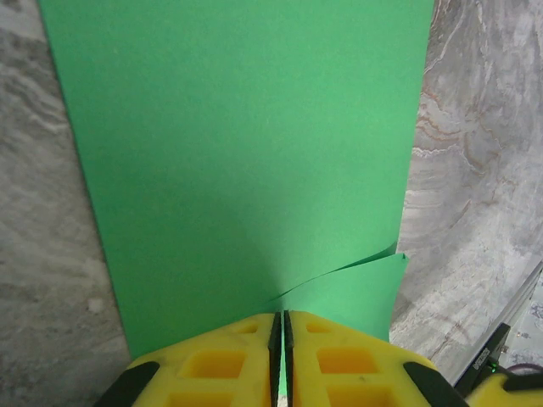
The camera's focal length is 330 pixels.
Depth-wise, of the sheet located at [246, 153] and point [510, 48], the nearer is the sheet located at [246, 153].
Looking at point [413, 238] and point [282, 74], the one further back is point [413, 238].
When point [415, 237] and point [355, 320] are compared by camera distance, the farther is point [415, 237].
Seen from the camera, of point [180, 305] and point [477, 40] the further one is point [477, 40].
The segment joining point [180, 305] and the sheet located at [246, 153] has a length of 3.5 centimetres.
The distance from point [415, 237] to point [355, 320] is 4.7 centimetres.
